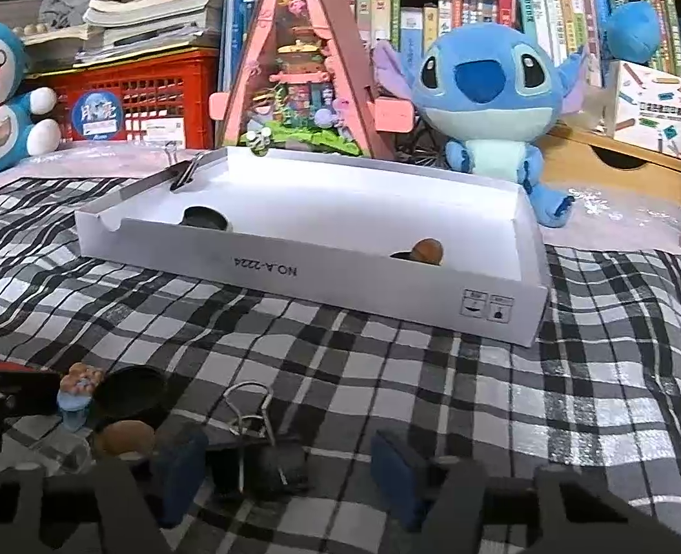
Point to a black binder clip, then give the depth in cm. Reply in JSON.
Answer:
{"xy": [263, 458], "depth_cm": 15.0}

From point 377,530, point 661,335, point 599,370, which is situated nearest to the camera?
point 377,530

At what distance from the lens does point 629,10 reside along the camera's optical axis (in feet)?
1.39

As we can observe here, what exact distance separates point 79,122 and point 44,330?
54.1 cm

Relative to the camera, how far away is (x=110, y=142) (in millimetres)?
612

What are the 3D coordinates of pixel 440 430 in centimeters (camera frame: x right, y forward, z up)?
(4.1, 18.5, -6.1)

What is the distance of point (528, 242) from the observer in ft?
1.06

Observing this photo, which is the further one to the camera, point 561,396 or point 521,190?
point 521,190

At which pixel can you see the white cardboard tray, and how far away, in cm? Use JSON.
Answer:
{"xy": [363, 290], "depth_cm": 25.5}

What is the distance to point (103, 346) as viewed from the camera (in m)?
0.22

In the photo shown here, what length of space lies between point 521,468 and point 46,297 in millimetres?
270

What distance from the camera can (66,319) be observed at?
0.773 feet

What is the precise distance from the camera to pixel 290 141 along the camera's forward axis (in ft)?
1.58

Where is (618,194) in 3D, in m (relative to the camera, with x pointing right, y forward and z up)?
(0.321, 0.484, 0.100)

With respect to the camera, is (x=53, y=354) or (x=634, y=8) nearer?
(x=53, y=354)

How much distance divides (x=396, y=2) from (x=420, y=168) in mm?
247

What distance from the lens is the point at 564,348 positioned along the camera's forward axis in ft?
0.80

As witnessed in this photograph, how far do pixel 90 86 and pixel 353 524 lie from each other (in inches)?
27.26

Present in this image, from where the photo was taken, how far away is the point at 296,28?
0.45 meters

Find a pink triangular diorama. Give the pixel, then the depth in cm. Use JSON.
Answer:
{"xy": [298, 70], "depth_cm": 46.1}
